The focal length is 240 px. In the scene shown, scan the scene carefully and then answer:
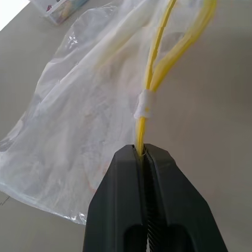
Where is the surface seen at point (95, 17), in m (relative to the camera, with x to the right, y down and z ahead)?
(-0.034, -0.119, 0.259)

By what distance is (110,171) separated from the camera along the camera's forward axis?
73 mm

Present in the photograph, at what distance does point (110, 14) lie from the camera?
24.2cm

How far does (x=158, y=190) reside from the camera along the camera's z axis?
0.067m

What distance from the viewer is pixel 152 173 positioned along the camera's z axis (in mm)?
73

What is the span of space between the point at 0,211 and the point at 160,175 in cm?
17.0

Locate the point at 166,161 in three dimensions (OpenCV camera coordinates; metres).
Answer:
(0.013, 0.011, 0.076)

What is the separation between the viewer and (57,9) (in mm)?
357

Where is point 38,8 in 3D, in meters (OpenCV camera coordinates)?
(-0.147, -0.199, 0.397)

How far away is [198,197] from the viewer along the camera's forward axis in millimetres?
65

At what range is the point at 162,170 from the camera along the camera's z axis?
0.237ft

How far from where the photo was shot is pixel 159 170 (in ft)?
0.238

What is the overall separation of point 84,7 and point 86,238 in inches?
14.73

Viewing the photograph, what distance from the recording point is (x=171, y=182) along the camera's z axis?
2.68 inches
